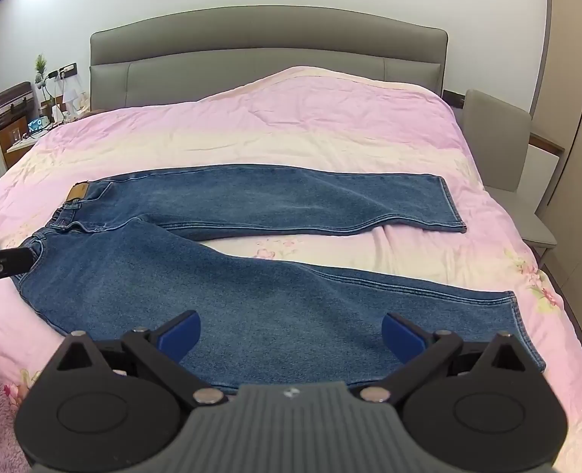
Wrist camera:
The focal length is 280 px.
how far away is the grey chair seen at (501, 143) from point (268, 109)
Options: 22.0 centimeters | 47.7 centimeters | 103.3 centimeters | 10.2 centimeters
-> 103.3 centimeters
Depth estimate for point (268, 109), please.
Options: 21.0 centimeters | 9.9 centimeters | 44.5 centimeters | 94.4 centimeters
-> 94.4 centimeters
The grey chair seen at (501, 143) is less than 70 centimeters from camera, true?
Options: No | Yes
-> No
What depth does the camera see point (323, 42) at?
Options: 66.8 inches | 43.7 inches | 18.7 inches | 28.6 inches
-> 43.7 inches
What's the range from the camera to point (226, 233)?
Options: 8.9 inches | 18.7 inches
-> 18.7 inches
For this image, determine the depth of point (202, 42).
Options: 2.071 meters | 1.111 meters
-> 1.111 meters
